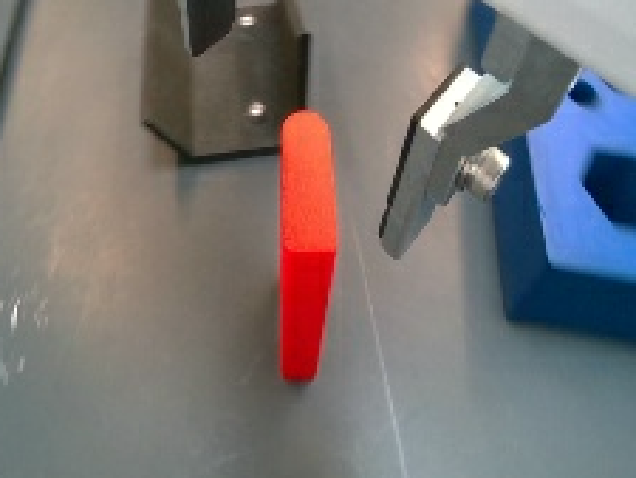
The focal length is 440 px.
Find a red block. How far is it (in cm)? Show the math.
Pixel: (306, 244)
Opposite edges: (281, 246), (337, 246)
Span in the image = 337 - 281 = 56 px
True span: about 2.0 cm
Distance from the camera = focal length * true span / span in the image = 440 * 2.0 / 56 = 15.7 cm
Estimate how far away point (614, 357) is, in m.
0.24
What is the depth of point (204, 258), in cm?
27.4
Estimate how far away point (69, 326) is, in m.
0.26
